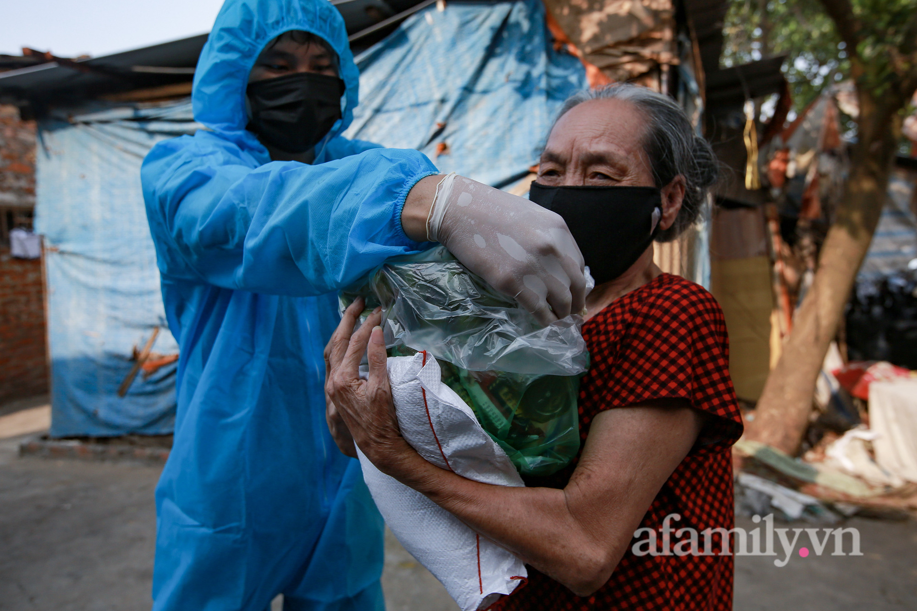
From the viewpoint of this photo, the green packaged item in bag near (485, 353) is 65.0 cm away.
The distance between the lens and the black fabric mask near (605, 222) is 82.2 cm.
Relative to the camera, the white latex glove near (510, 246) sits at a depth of 58.6 cm.
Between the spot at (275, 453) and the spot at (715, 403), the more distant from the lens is the spot at (275, 453).
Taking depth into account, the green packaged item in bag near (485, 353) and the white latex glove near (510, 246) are 12.1 cm apart.
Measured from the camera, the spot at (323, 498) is 102.0 cm away.
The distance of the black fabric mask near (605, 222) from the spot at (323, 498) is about 59.6 cm.
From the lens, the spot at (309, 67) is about 106.5 cm away.
